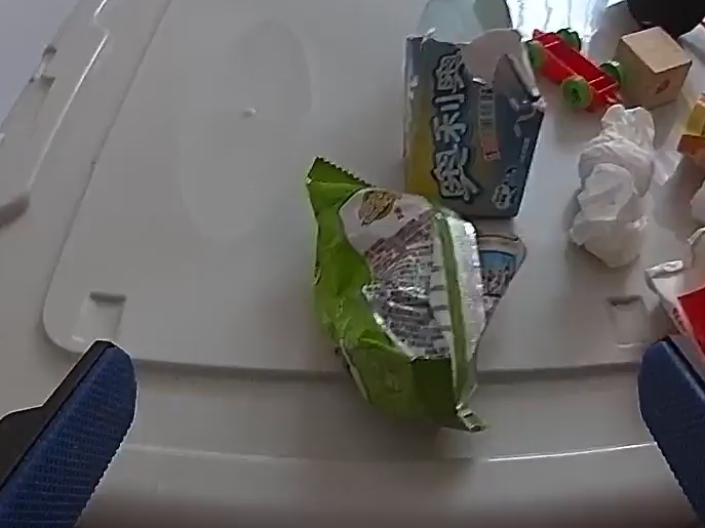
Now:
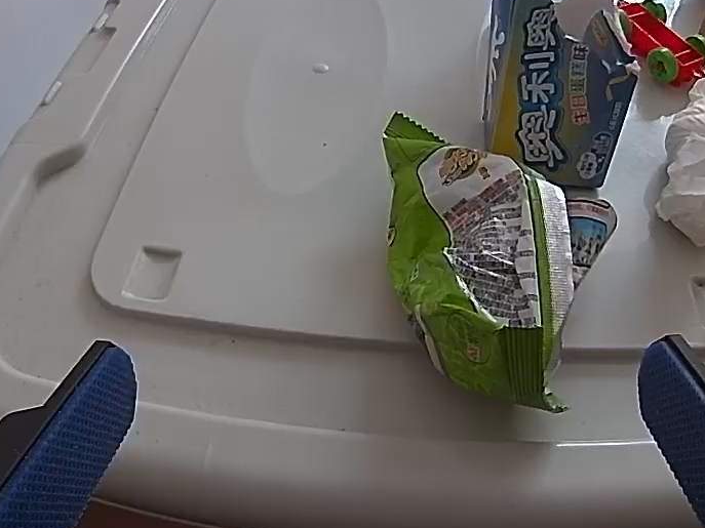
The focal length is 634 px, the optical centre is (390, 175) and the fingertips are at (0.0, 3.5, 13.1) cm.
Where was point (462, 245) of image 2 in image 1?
[380, 282]
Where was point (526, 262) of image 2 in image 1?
[439, 296]
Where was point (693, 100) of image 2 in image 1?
[604, 128]
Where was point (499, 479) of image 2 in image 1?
[427, 494]
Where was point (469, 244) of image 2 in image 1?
[386, 281]
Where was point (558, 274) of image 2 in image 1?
[470, 305]
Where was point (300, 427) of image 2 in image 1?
[242, 454]
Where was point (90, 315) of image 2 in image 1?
[45, 359]
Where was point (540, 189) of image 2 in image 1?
[450, 227]
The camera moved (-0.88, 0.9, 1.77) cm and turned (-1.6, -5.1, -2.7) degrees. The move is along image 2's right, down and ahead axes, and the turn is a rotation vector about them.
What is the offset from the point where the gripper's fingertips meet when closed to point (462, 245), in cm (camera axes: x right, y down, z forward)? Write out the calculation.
Same point in image 1: (380, 282)
Lens distortion: small
With the camera's turn undone = (380, 282) rotated by (1.6, 5.1, 2.7) degrees = (432, 265)
Parallax in x = 432 - 462 = -30 px
Pixels from centre = 432 - 390 = 42 px
Depth = (focal length * move right - pixels from centre * move ahead) / parallax = (634 * (-0.88) - 42 * 1.77) / (-30) = (-557.92 - 74.34) / (-30) = -632.26 / (-30) = 21.1 cm
Right of the camera = (x - centre x) * depth / focal length = (462 - 390) * 21.1 / 634 = 2.4 cm
Down from the camera = (y - centre y) * depth / focal length = (245 - 175) * 21.1 / 634 = 2.3 cm
Offset = (right, down, depth) - fingertips = (2.4, 2.3, 21.1) - (0.0, 3.5, 13.1) = (2.4, -1.2, 8.0) cm
Would the fingertips close on that exact spot? no
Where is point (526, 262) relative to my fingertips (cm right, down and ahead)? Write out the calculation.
Same point in image 1: (439, 296)
Lens distortion: too large to triangulate
Estimated depth: about 19.0 cm
Right of the camera: about 4.2 cm
Down from the camera: about 2.7 cm
Offset = (right, down, depth) - fingertips = (4.2, 2.7, 19.0) - (0.0, 3.5, 13.1) = (4.2, -0.8, 5.9) cm
Would the fingertips close on that exact spot? no
